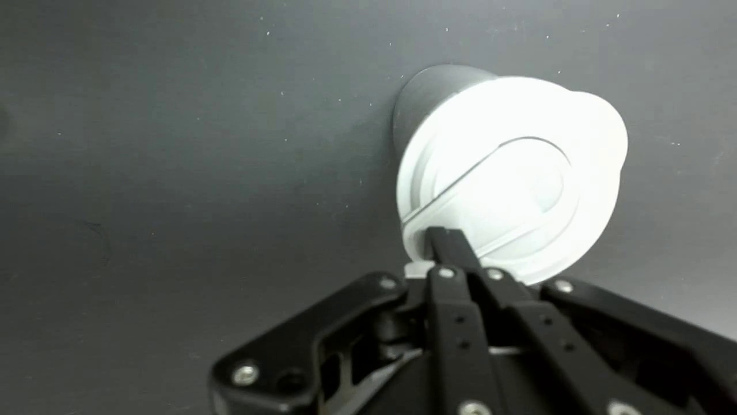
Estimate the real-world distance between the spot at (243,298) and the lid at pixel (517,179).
Approx. 372 mm
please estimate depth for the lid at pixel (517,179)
Approx. 159 mm
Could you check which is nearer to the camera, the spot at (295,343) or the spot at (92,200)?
The spot at (295,343)
